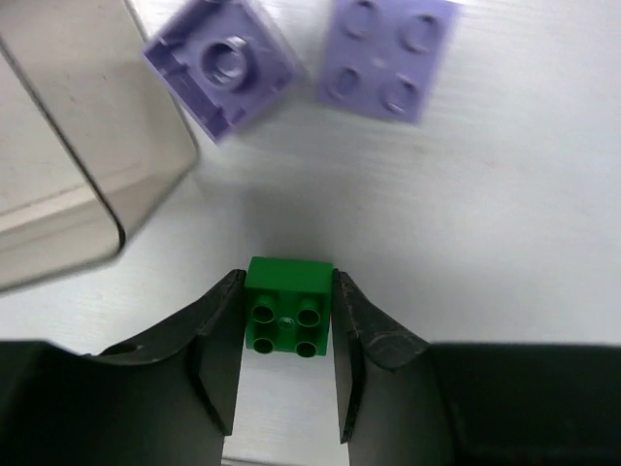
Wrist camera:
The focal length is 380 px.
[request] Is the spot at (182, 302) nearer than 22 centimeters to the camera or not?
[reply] yes
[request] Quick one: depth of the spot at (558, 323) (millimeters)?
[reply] Close to 166 millimeters.
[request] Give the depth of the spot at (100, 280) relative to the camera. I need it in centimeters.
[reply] 17.1 centimeters or so.
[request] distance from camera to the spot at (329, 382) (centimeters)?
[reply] Looks like 19.5 centimeters.
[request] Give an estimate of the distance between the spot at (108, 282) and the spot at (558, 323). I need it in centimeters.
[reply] About 20.2 centimeters apart.
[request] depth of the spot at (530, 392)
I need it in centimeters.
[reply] Maybe 3.1 centimeters.
